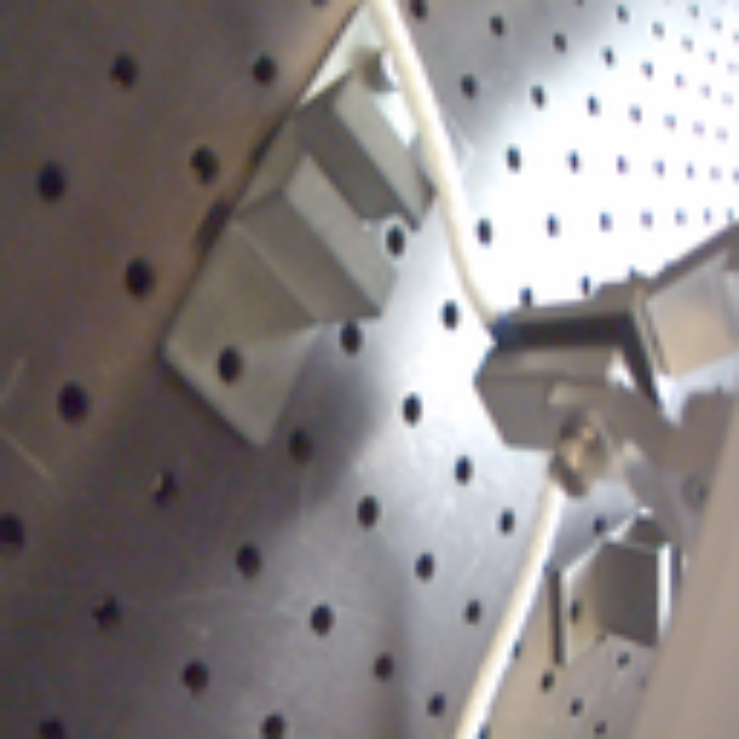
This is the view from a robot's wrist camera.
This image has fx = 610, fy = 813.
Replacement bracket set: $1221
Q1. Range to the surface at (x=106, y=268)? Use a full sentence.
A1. In this image, the depth of the surface at (x=106, y=268) is roughly 0.117 metres.

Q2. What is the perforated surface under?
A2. Metal brackets and a pale cord

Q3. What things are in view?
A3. A perforated metal surface, several grey metal brackets, a pale cord and a bolt-like fastener.

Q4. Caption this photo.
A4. Angled metal brackets and a pale cord sit on a metal surface full of holes.

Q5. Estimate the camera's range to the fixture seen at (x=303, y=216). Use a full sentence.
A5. Relative to the camera, the fixture seen at (x=303, y=216) sits at a depth of 0.113 metres.

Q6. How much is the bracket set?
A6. $1221

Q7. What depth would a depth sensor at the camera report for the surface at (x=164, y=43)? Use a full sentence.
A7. The camera depth at the surface at (x=164, y=43) is 0.122 metres.

